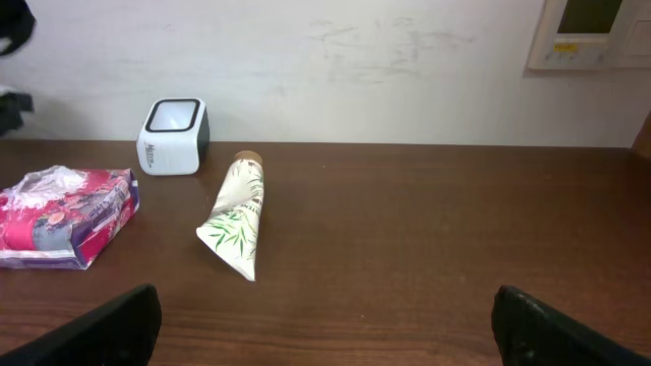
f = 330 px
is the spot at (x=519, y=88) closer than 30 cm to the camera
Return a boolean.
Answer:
false
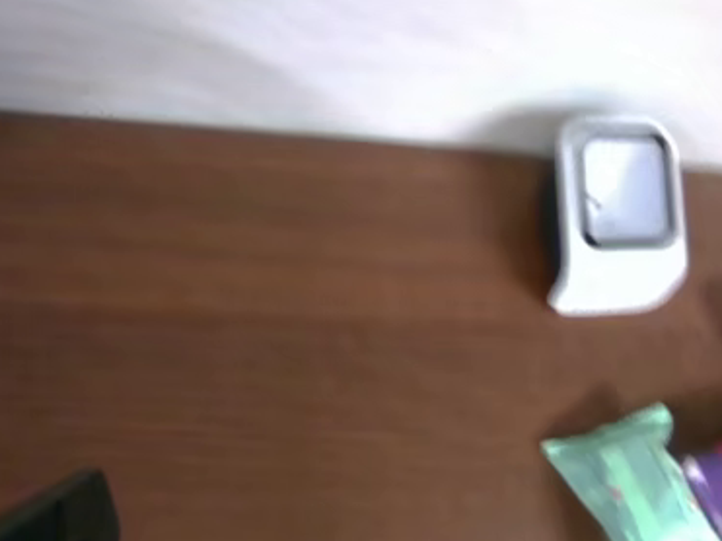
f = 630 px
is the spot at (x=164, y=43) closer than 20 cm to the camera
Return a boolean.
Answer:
false
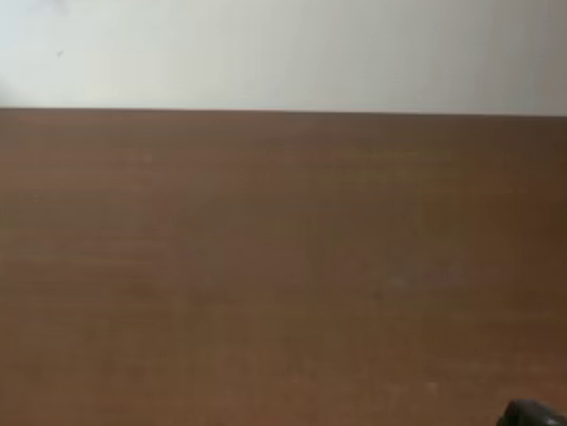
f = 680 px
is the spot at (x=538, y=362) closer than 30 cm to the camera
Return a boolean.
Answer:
false
